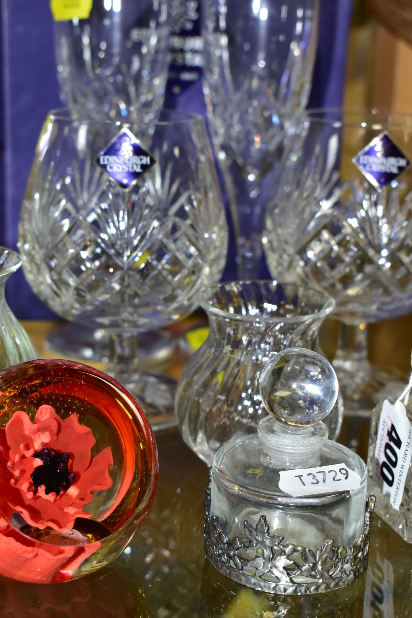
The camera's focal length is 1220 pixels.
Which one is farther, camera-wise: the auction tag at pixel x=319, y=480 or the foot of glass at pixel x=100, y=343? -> foot of glass
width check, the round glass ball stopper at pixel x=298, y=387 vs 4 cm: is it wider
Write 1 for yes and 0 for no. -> 0
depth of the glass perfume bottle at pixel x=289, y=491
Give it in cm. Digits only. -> 42.3
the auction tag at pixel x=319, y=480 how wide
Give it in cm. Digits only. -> 1.0
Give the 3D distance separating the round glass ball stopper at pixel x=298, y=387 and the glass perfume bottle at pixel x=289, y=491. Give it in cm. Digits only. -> 3.6
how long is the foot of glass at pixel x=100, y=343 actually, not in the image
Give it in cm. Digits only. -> 7.2
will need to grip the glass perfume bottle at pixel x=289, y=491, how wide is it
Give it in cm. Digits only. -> 5.8
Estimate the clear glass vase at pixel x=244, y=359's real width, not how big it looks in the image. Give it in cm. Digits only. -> 7.4
